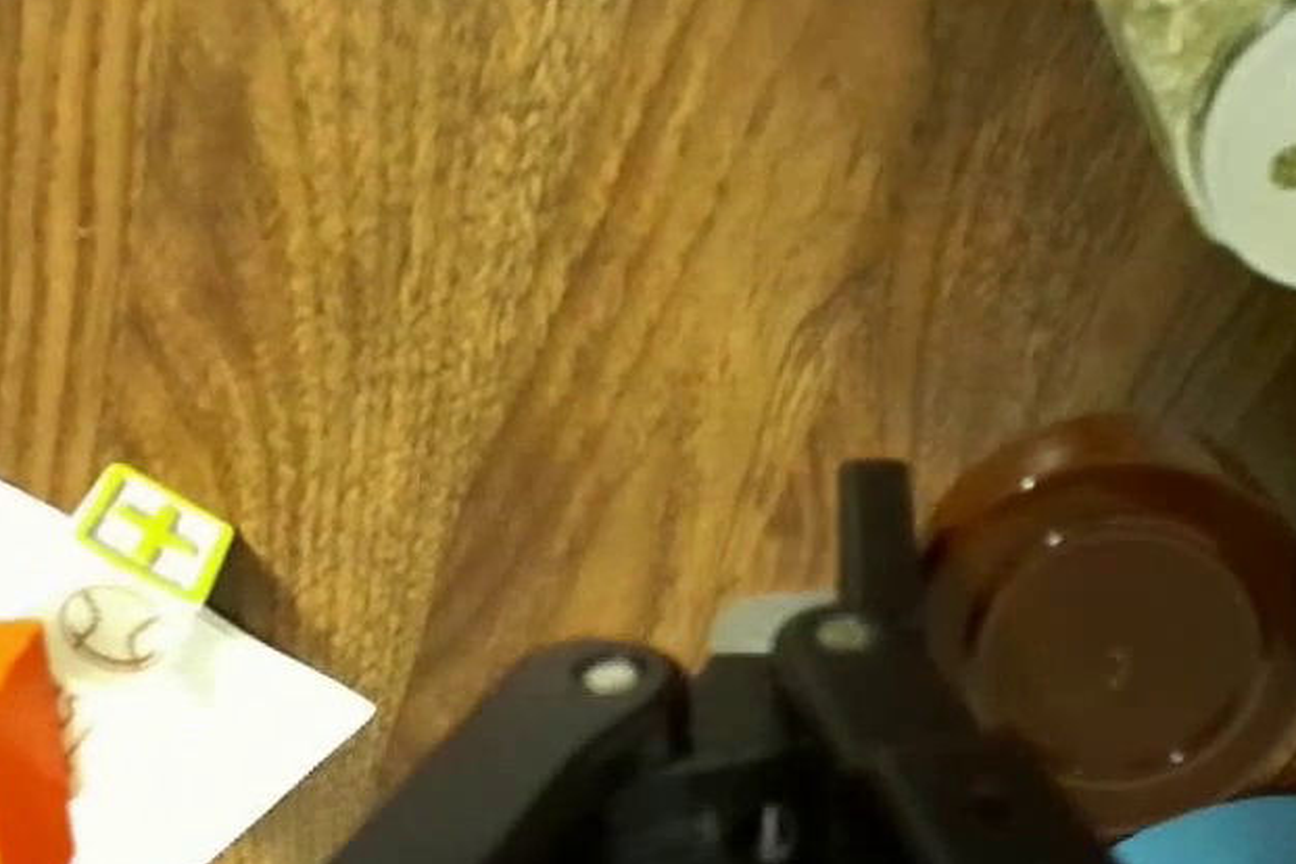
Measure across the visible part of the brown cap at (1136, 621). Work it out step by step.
True size ≈ 4.5 cm
Edges: (973, 468), (1276, 752)
Apparent size = √((1276 − 973)² + (752 − 468)²) = 415 px
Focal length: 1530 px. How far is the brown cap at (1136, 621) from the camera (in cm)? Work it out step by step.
Distance = focal length × true size / apparent size = 1530 × 4.5 / 415 = 16.6 cm
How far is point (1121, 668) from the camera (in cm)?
16.3
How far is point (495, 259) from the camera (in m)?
0.306
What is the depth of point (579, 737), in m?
0.109
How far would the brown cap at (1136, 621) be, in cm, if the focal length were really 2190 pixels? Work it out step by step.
Distance = focal length × true size / apparent size = 2190 × 4.5 / 415 = 23.7 cm
